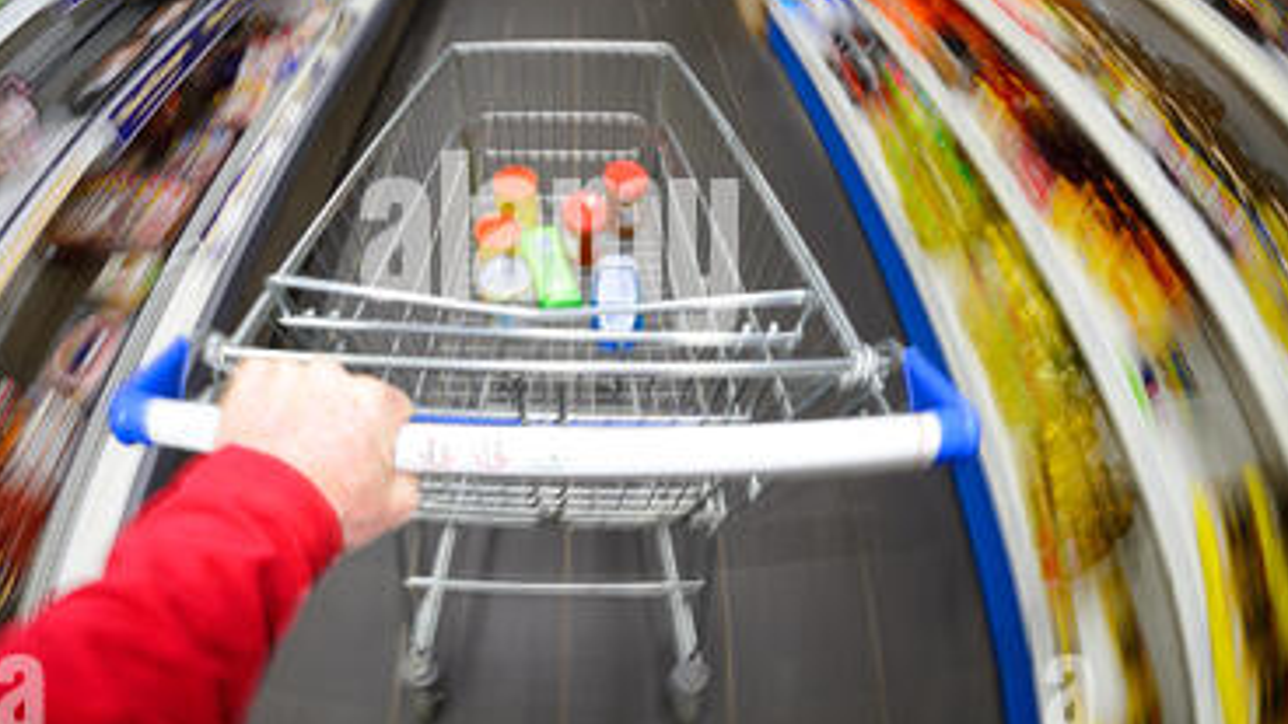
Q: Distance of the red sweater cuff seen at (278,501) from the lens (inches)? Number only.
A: 18.8
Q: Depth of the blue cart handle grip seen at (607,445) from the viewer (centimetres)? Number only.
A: 54.4
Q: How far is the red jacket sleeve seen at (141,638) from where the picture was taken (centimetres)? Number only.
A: 43.1
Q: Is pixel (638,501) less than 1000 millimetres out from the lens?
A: yes
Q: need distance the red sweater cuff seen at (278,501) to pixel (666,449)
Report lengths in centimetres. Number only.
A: 24.5
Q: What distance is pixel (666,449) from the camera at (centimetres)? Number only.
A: 54.5
